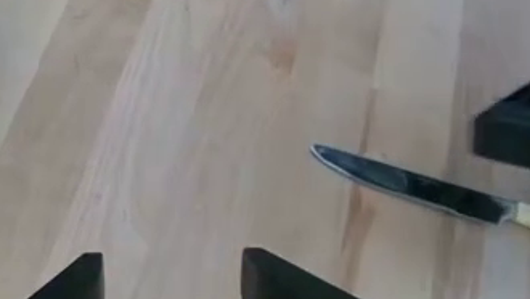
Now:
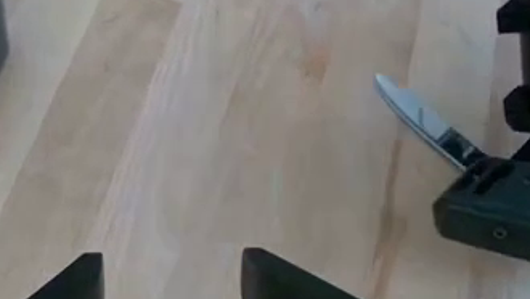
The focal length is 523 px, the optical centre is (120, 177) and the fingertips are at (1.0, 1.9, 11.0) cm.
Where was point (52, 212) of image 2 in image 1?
[23, 207]
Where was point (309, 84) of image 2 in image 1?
[278, 76]
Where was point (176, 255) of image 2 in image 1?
[148, 248]
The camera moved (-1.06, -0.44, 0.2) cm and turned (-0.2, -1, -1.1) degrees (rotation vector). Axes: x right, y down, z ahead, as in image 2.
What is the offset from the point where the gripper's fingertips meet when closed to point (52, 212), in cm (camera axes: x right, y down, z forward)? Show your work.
In image 1: (23, 207)
Lens distortion: small
With the camera's turn undone = (23, 207) rotated by (0.2, 1, 1.1) degrees = (32, 203)
Parallax in x = 32 - 52 = -20 px
Pixels from centre = 32 - 120 = -88 px
Depth = (focal length × move right - pixels from centre × move ahead) / parallax = (523 × (-1.06) - (-88) × 0.2) / (-20) = (-554.38 - (-17.6)) / (-20) = -536.78 / (-20) = 26.8 cm
Right of the camera = (x - centre x) × depth / focal length = (52 - 120) × 26.8 / 523 = -3.5 cm
Down from the camera = (y - centre y) × depth / focal length = (212 - 177) × 26.8 / 523 = 1.8 cm
From the fingertips = (right, down, depth) - fingertips = (-3.5, 1.8, 26.8) - (1.0, 1.9, 11.0) = (-4.5, -0.1, 15.8) cm
Would closing now pinch that exact spot? no
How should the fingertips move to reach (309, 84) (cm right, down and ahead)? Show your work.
In image 1: (278, 76)
Lens distortion: small
With the camera's turn undone = (278, 76) rotated by (0.2, 1, 1.1) degrees = (290, 77)
Parallax in x = 290 - 309 = -19 px
Pixels from centre = 290 - 120 = 170 px
Depth = (focal length × move right - pixels from centre × move ahead) / parallax = (523 × (-1.06) - 170 × 0.2) / (-19) = (-554.38 - 34) / (-19) = -588.38 / (-19) = 31.0 cm
Right of the camera = (x - centre x) × depth / focal length = (309 - 120) × 31.0 / 523 = 11.2 cm
Down from the camera = (y - centre y) × depth / focal length = (84 - 177) × 31.0 / 523 = -5.5 cm
From the fingertips = (right, down, depth) - fingertips = (11.2, -5.5, 31.0) - (1.0, 1.9, 11.0) = (10.2, -7.4, 20.0) cm
Would closing now pinch that exact spot? no
